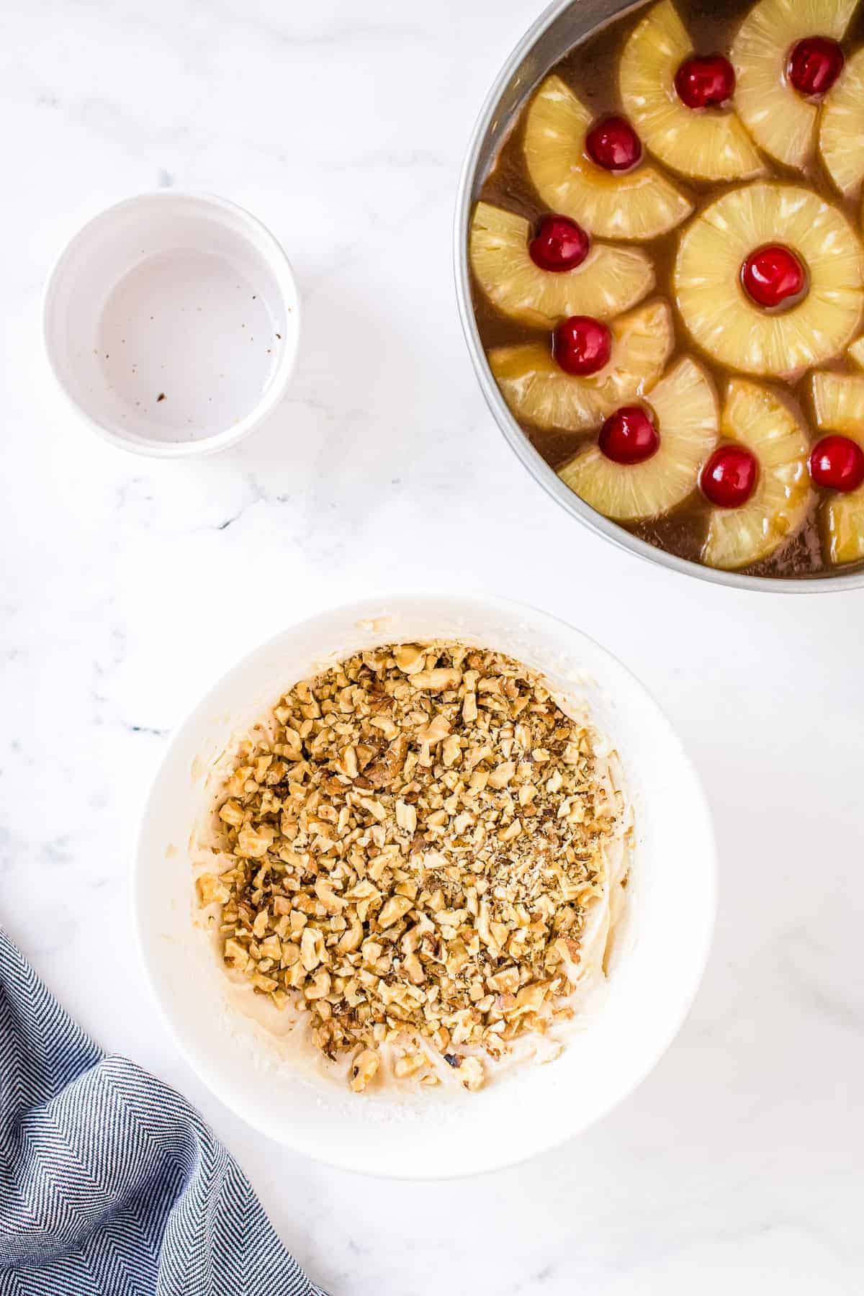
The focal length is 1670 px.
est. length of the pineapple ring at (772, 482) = 7 cm
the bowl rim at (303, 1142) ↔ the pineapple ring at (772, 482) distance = 32 cm
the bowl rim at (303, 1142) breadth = 23 cm
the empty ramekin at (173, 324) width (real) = 11 cm
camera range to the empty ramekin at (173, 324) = 71 cm
